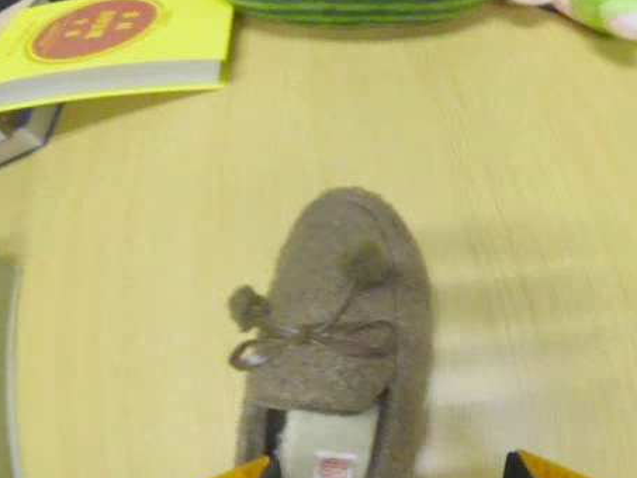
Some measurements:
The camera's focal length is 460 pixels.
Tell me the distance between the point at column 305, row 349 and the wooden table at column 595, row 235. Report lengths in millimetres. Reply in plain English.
The distance from the point at column 305, row 349 to the wooden table at column 595, row 235 is 207 millimeters.
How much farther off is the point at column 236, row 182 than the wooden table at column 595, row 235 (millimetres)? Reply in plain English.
The point at column 236, row 182 is farther from the camera than the wooden table at column 595, row 235 by 80 millimeters.
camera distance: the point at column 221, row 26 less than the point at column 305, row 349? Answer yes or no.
no
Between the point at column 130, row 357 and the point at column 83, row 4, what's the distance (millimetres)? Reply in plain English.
The straight-line distance between the point at column 130, row 357 and the point at column 83, row 4 is 442 millimeters.
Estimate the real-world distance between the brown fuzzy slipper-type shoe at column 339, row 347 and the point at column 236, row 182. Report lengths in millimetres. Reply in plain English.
The distance from the brown fuzzy slipper-type shoe at column 339, row 347 to the point at column 236, row 182 is 201 millimeters.
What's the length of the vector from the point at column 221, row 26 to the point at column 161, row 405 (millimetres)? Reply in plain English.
Going straight from the point at column 221, row 26 to the point at column 161, row 405 covers 380 millimeters.
